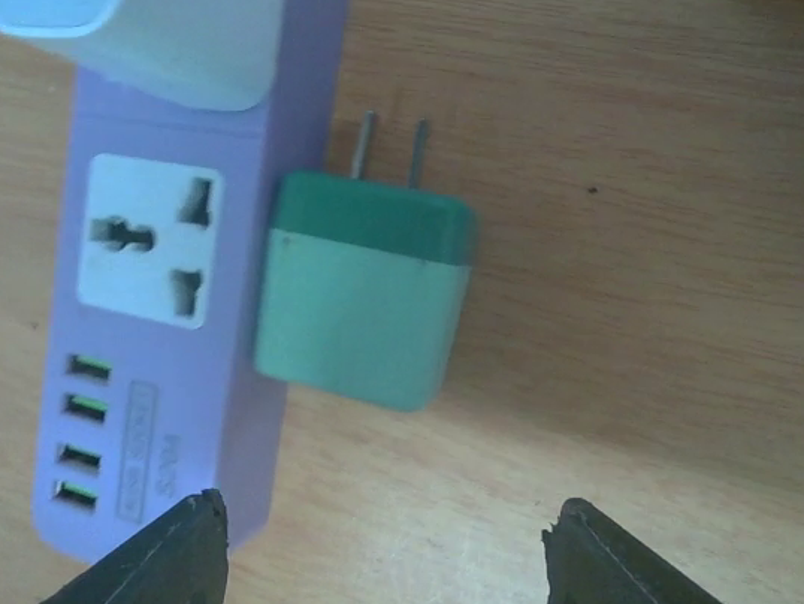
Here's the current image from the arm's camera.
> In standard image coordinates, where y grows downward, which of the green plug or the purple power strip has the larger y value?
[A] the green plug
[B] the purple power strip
[B]
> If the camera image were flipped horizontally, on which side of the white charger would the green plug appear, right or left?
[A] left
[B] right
[A]
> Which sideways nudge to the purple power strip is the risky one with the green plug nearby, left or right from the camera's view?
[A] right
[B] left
[A]
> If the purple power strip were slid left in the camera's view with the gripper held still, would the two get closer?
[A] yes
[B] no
[B]
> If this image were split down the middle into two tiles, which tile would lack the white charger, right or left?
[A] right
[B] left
[A]
